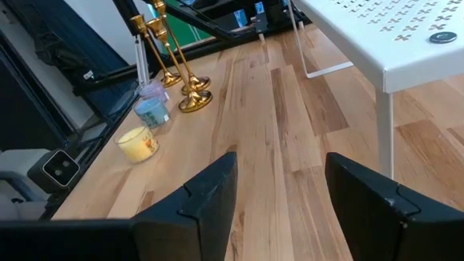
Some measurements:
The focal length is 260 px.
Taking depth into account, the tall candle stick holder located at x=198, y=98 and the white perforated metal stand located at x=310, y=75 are 20.8 cm apart.
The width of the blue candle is 4.5 cm.
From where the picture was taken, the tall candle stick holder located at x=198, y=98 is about 48.3 cm away.
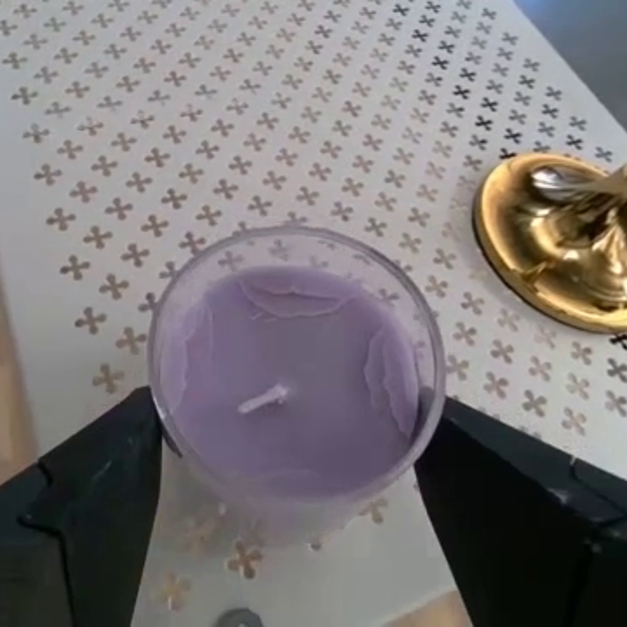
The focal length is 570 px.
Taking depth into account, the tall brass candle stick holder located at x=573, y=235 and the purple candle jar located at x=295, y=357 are 11.3 cm apart.
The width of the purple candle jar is 5.2 cm.
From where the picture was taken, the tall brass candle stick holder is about 16.6 cm away.
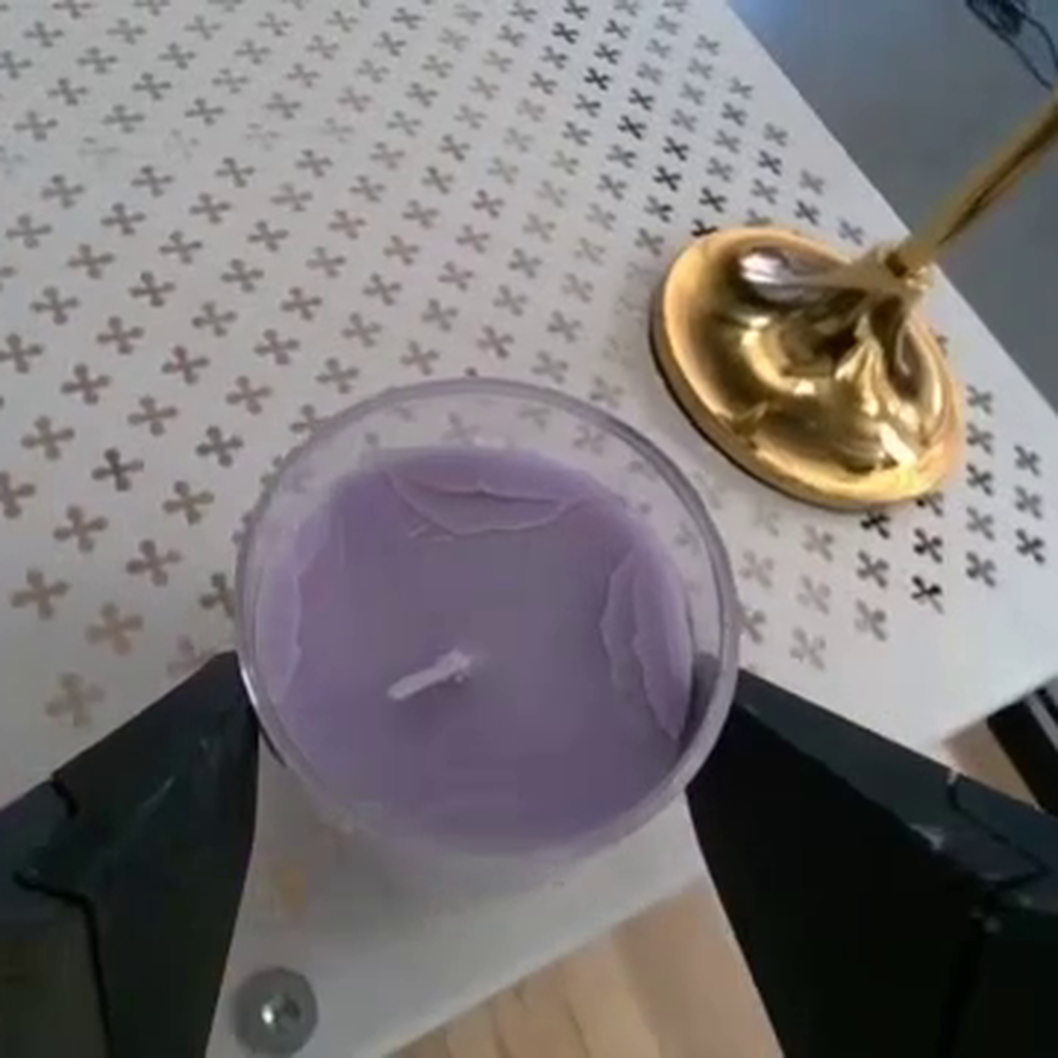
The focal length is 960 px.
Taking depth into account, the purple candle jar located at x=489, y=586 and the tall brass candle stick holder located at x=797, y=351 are 10.6 cm apart.
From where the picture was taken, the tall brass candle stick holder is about 17.7 cm away.
